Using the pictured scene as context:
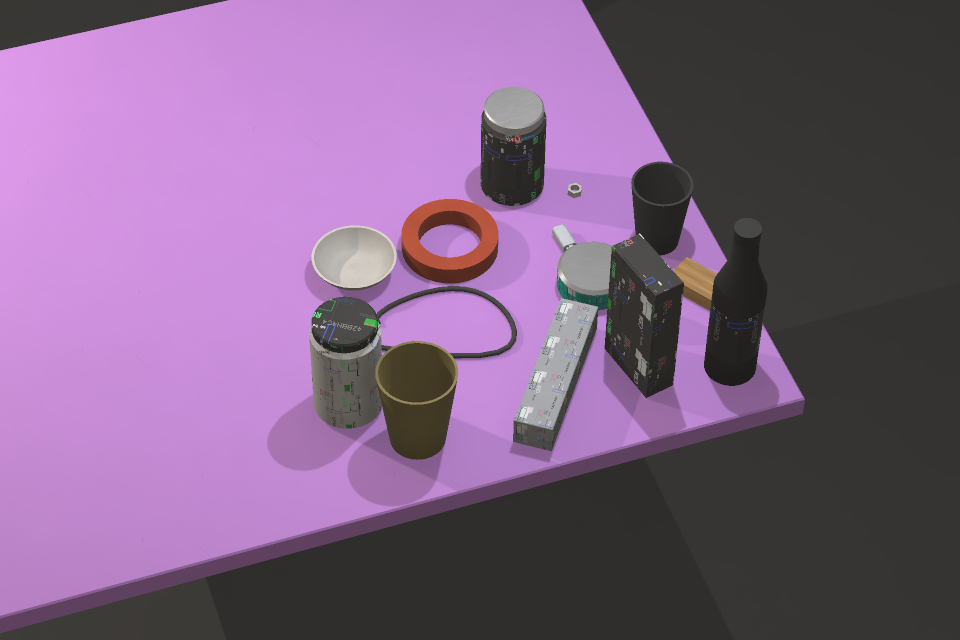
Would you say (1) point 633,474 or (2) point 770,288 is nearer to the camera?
(1) point 633,474

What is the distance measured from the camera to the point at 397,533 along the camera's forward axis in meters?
3.66

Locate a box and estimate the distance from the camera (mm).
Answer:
(555,374), 2782 mm

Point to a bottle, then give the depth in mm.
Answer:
(737, 310), 2727 mm

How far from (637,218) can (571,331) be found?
0.18 meters

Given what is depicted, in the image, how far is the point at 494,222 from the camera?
2956mm

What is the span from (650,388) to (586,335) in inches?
3.75

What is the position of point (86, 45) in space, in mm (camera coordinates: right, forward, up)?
(-507, 3189, 353)

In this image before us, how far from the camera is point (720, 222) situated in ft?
13.40

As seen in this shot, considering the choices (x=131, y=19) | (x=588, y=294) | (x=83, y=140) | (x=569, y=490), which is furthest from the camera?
(x=131, y=19)

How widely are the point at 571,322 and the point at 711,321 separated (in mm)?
166

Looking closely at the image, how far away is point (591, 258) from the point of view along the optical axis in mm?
2905

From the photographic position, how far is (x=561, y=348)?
2807 millimetres

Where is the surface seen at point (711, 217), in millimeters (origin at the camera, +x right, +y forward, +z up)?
(382, 4092, 169)

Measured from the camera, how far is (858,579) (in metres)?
3.62

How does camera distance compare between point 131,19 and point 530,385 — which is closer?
point 530,385

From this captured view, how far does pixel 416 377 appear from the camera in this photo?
2748mm

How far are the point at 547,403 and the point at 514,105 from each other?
389mm

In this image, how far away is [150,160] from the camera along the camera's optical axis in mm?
3053
